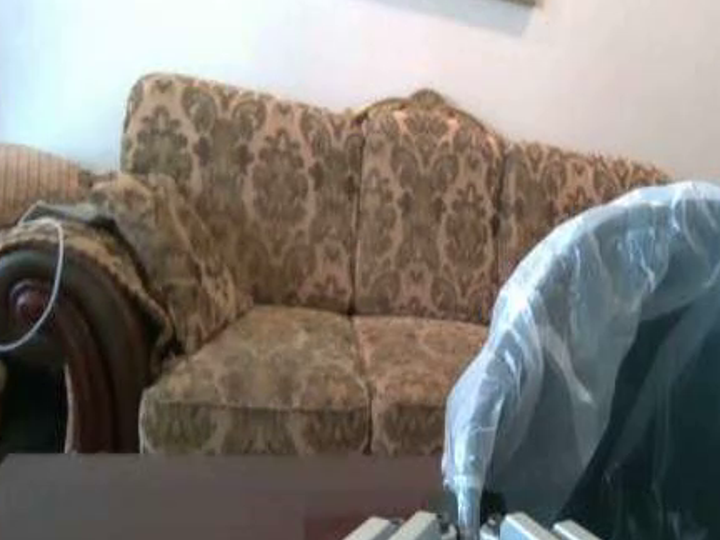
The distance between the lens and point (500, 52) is 2.21 m.
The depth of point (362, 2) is 2.13 m.
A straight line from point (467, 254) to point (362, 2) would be 0.82 m long.
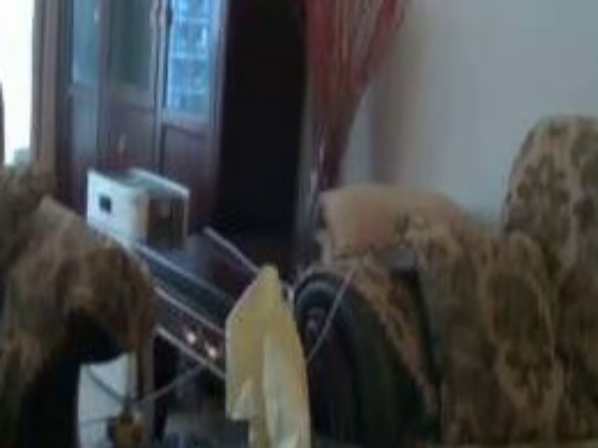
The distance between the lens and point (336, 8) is 2.67 m.
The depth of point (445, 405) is 1.55 m.
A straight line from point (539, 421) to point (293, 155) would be 1.65 m long.
